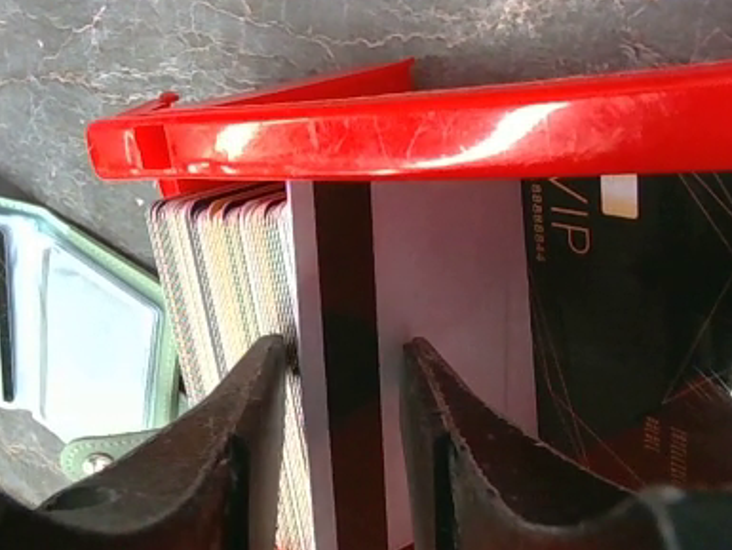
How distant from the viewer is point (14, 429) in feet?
1.15

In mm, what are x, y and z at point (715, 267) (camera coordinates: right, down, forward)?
(63, -1, 136)

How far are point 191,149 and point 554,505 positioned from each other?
0.07 m

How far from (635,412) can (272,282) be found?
0.08 metres

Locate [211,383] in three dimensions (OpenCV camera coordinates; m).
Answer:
(-0.033, 0.023, 0.160)

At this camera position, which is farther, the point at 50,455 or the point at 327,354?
the point at 50,455

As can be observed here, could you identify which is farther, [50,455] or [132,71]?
[50,455]

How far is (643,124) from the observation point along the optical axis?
0.244 ft

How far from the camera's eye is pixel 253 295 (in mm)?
141

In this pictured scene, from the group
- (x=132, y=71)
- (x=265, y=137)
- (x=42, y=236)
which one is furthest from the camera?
(x=42, y=236)

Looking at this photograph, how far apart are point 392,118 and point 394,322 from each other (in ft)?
0.18

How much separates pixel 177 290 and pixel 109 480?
7.7cm

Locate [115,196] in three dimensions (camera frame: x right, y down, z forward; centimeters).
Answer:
(-8.5, -2.6, 24.9)

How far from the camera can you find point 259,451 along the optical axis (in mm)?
102

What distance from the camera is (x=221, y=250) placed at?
141mm

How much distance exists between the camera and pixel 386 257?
0.14 m

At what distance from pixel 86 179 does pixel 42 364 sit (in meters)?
0.09

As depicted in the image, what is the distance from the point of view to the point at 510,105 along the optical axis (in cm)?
8.2

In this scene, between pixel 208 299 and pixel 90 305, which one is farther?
pixel 90 305

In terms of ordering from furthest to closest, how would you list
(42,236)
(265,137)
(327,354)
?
(42,236)
(327,354)
(265,137)

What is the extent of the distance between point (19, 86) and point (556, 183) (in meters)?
0.20

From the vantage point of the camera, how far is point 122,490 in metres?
0.08

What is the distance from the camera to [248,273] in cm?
13.9
